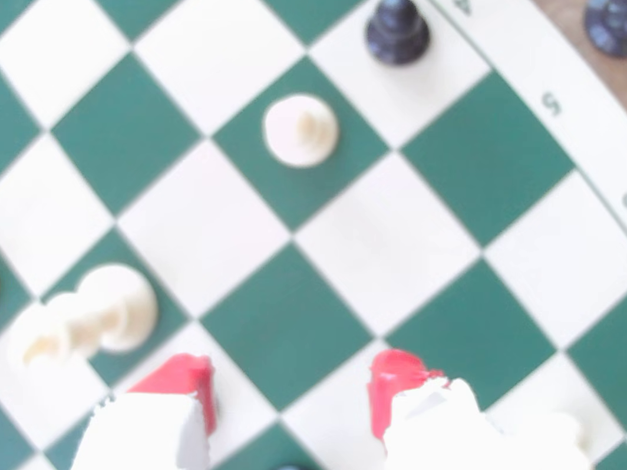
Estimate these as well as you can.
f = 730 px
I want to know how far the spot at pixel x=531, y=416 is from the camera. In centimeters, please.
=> ~19.6 centimeters
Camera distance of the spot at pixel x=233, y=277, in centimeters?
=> ~20.4 centimeters
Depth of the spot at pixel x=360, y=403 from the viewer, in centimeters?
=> ~20.2 centimeters
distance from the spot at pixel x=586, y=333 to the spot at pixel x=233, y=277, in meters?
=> ~0.102 meters
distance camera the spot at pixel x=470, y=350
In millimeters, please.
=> ~198 millimeters
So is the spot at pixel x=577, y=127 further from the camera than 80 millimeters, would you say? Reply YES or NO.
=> YES
